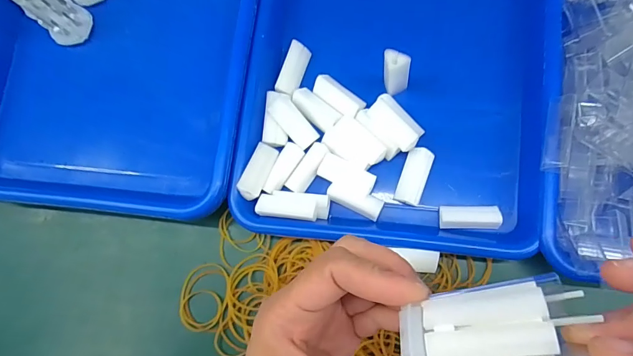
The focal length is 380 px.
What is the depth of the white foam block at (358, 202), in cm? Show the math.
Edge pixels: (328, 187), (380, 212)
Actual span ≈ 4.7 cm
Apparent span = √((380 - 328)² + (212 - 187)²) = 58 px
Depth = focal length × actual span / apparent span = 380 × 4.7 / 58 = 30.8 cm
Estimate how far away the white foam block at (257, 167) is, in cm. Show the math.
Edge pixels: (270, 146), (243, 198)
Actual span ≈ 4.7 cm
Apparent span = √((270 - 243)² + (198 - 146)²) = 59 px
Depth = focal length × actual span / apparent span = 380 × 4.7 / 59 = 30.3 cm
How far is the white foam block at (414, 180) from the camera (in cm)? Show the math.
Edge pixels: (424, 147), (405, 203)
Actual span ≈ 4.8 cm
Apparent span = √((424 - 405)² + (203 - 147)²) = 59 px
Depth = focal length × actual span / apparent span = 380 × 4.8 / 59 = 30.9 cm
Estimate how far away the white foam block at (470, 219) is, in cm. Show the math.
Edge pixels: (438, 217), (503, 218)
Actual span ≈ 5.0 cm
Apparent span = √((503 - 438)² + (218 - 217)²) = 65 px
Depth = focal length × actual span / apparent span = 380 × 5.0 / 65 = 29.2 cm
